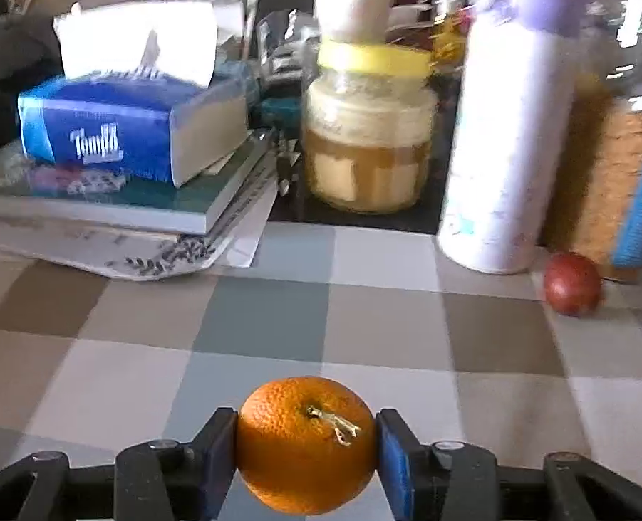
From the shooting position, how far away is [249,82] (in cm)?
51.2

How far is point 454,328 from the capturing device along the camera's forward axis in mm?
277

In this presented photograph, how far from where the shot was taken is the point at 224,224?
35.3cm

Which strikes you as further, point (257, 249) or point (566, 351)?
point (257, 249)

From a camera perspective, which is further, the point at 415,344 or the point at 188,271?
the point at 188,271

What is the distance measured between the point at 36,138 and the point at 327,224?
0.244 meters

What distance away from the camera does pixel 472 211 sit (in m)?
0.309

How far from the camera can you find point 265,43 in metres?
0.569

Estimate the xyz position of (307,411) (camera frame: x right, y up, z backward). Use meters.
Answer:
(-0.003, -0.038, -0.132)

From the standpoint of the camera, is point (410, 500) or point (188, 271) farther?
point (188, 271)

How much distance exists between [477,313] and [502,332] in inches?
0.77

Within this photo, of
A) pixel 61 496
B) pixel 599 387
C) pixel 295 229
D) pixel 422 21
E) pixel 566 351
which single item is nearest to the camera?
pixel 61 496

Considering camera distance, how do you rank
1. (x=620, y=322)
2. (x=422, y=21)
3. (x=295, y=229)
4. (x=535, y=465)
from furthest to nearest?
(x=422, y=21), (x=295, y=229), (x=620, y=322), (x=535, y=465)

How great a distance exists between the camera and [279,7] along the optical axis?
63.9 cm

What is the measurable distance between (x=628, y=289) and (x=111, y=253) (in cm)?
33.8

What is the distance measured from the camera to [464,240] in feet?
1.050

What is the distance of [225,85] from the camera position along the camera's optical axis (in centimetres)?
37.5

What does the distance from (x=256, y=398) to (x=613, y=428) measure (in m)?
0.184

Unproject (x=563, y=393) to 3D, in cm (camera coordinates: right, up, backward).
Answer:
(12.1, -6.5, -24.0)

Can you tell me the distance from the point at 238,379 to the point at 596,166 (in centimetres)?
24.3

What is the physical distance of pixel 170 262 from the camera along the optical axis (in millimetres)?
309

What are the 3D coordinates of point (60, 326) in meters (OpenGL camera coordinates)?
(-0.140, -0.034, -0.261)

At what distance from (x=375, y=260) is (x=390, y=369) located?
0.305 ft
